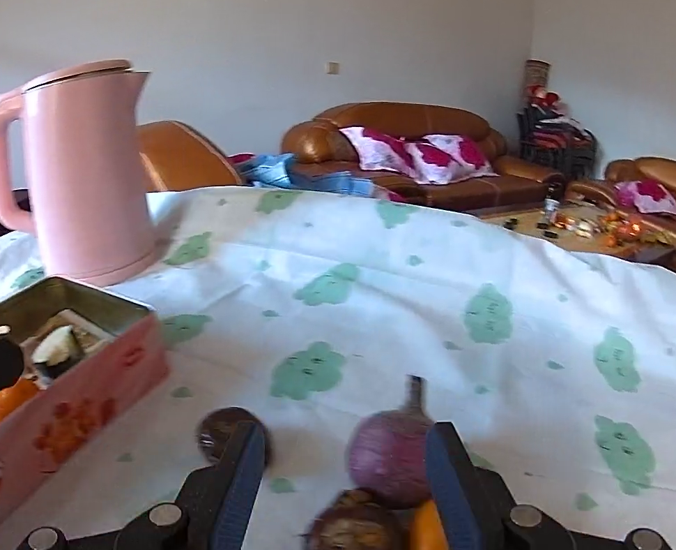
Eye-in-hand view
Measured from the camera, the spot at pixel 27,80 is 170.0 centimeters away.
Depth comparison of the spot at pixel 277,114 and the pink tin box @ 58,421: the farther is the spot at pixel 277,114.
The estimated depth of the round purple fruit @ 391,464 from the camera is 16.8 centimeters.
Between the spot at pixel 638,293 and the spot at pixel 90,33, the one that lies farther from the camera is the spot at pixel 90,33.
